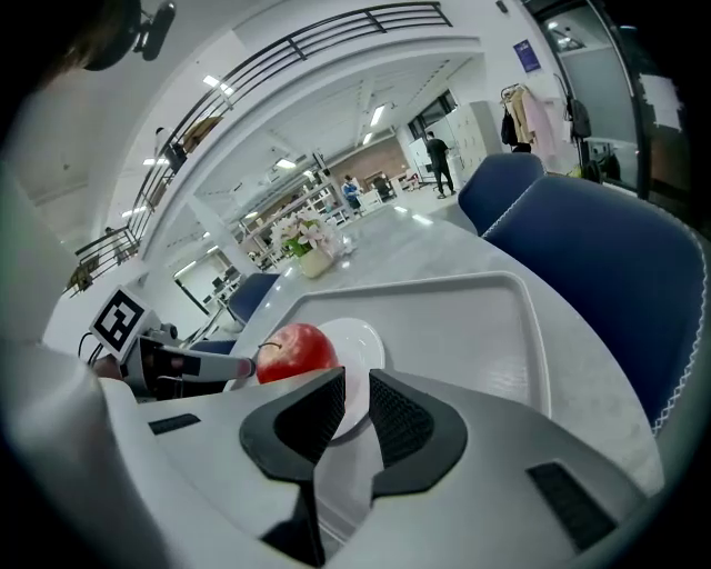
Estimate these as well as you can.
1. Please report the distance between the lens and point (253, 163). (Unit: meters) Number only.
2.83
2. Compared with point (417, 290), is point (488, 366) closer to the camera? Yes or no?
Yes.
3. What's the length of the vector from point (488, 366) to point (423, 223)? (Unit: meters) Number only.
0.43
4. Which of point (247, 266) or point (423, 223) is the shorter distance from the camera?
point (423, 223)
